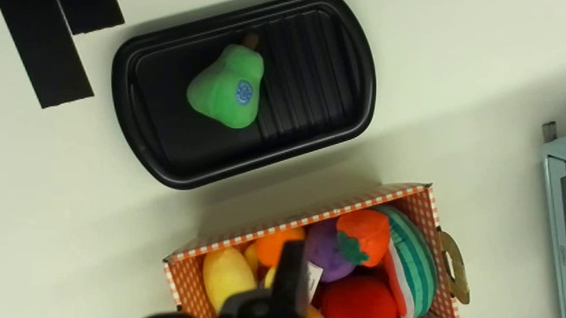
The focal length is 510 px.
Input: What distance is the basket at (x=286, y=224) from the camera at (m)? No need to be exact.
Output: Roughly 0.48 m from the viewpoint.
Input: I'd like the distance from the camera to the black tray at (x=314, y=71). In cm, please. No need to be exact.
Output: Its depth is about 55 cm.
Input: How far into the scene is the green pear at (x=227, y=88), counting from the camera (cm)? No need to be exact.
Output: It's 48 cm away.
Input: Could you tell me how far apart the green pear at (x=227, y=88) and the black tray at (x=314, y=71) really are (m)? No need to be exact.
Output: Looks like 0.11 m.
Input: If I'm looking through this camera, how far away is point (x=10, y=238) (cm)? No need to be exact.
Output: Maybe 56 cm.
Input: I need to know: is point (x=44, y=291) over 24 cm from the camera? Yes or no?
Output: Yes.
